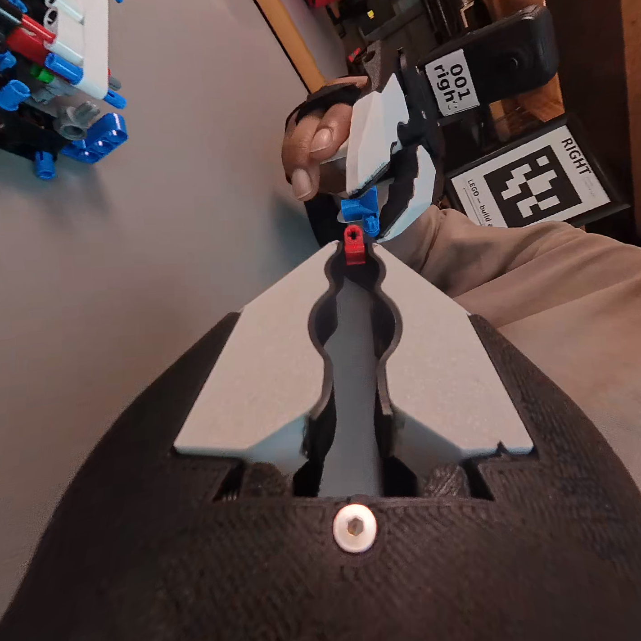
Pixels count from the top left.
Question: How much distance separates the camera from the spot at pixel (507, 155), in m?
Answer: 0.743 m.

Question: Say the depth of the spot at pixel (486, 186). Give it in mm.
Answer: 761 mm.

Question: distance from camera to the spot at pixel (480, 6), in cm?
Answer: 302.4 cm.

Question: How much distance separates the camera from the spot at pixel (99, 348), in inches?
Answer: 5.2 in.

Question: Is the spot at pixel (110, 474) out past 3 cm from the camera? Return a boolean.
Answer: True

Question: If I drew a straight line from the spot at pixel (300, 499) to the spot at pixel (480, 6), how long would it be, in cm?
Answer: 455.6 cm.

